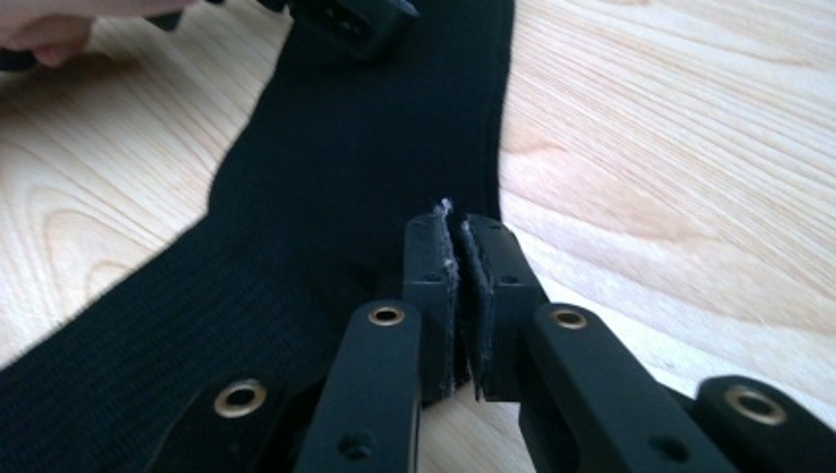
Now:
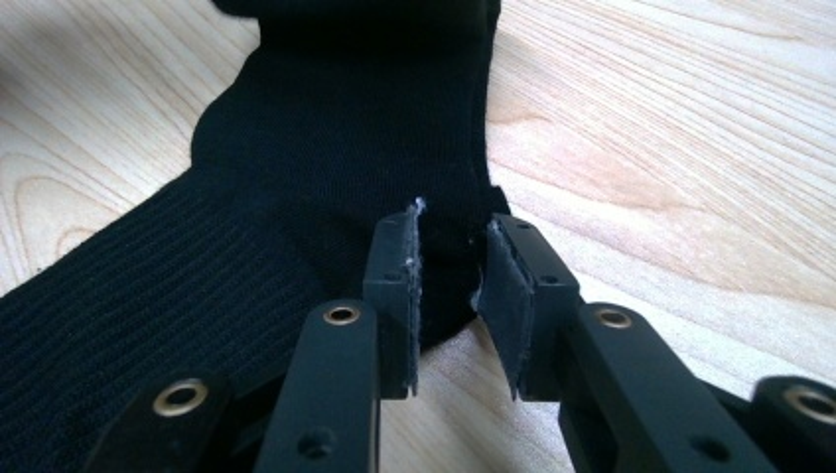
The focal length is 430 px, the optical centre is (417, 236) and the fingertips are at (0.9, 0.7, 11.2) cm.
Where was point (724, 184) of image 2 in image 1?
[740, 213]
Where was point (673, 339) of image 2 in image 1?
[692, 371]
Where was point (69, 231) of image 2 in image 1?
[98, 265]
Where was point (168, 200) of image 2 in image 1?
[185, 249]
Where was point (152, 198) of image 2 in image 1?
[172, 247]
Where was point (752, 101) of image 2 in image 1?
[764, 128]
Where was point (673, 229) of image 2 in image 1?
[690, 260]
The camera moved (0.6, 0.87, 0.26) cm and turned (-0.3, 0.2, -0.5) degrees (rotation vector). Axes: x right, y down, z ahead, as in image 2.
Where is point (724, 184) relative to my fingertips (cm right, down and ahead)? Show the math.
Match in image 1: (740, 213)
Lens distortion: small
Corrected for the turn = (740, 213) rotated by (0.3, -0.2, 0.5) degrees = (738, 214)
Parallax in y = 214 - 184 = 30 px
Pixels from centre = 214 - 236 = -22 px
Depth = (focal length · move down - pixels from centre · move ahead) / parallax = (430 · 0.87 - (-22) · 0.26) / 30 = (374.1 - (-5.72)) / 30 = 379.82 / 30 = 12.7 cm
Right of the camera = (x - centre x) · depth / focal length = (724 - 417) · 12.7 / 430 = 9.1 cm
Down from the camera = (y - centre y) · depth / focal length = (184 - 236) · 12.7 / 430 = -1.5 cm
Offset = (right, down, depth) - fingertips = (9.1, -1.5, 12.7) - (0.9, 0.7, 11.2) = (8.2, -2.2, 1.5) cm
If I closed now, would that point be between the fingertips? no
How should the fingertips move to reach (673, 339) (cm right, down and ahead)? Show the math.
Match in image 1: (692, 371)
Lens distortion: small
Corrected for the turn = (692, 371) rotated by (0.3, -0.2, 0.5) degrees = (688, 371)
Parallax in y = 371 - 339 = 32 px
Pixels from centre = 371 - 236 = 135 px
Depth = (focal length · move down - pixels from centre · move ahead) / parallax = (430 · 0.87 - 135 · 0.26) / 32 = (374.1 - 35.1) / 32 = 339 / 32 = 10.6 cm
Right of the camera = (x - centre x) · depth / focal length = (673 - 417) · 10.6 / 430 = 6.3 cm
Down from the camera = (y - centre y) · depth / focal length = (339 - 236) · 10.6 / 430 = 2.5 cm
Offset = (right, down, depth) - fingertips = (6.3, 2.5, 10.6) - (0.9, 0.7, 11.2) = (5.4, 1.8, -0.6) cm
If I closed now, would that point be between the fingertips? no
